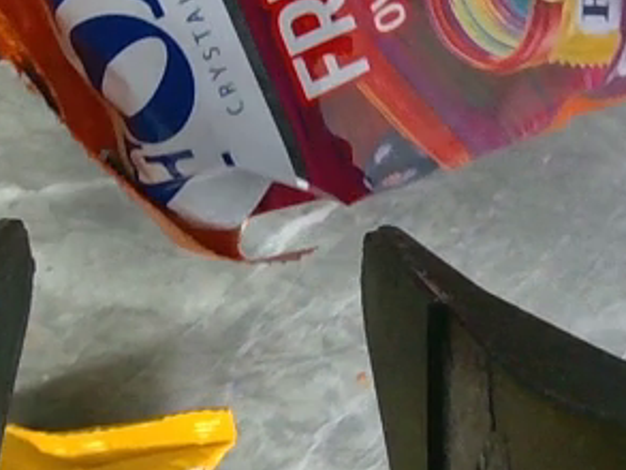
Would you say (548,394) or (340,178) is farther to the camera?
(340,178)

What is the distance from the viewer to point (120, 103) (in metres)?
0.118

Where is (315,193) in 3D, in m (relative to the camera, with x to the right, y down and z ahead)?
(0.000, -0.007, 0.137)

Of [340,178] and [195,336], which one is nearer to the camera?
[340,178]

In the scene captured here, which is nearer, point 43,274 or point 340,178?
point 340,178

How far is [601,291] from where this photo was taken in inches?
9.89

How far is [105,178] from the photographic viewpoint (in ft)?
0.542

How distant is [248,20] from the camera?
0.114 meters

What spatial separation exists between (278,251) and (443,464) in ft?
0.322

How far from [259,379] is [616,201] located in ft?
0.342

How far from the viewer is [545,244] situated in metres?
0.229

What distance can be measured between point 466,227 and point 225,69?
11.1cm

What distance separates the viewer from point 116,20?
10.9cm

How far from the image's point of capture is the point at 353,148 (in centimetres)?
13.3

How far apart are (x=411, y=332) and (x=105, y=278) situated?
0.087 meters

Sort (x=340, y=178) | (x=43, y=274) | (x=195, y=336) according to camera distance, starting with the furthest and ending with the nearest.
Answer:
1. (x=195, y=336)
2. (x=43, y=274)
3. (x=340, y=178)

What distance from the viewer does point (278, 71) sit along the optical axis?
0.392 feet

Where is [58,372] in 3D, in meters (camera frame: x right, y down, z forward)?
(-0.058, 0.031, 0.192)

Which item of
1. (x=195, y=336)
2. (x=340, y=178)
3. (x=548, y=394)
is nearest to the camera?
(x=548, y=394)

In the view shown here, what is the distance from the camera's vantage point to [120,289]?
0.184m

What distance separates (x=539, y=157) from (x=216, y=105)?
0.366 feet

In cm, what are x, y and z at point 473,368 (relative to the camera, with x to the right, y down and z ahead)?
(1.6, 1.3, 8.9)

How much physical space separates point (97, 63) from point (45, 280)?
2.94 inches
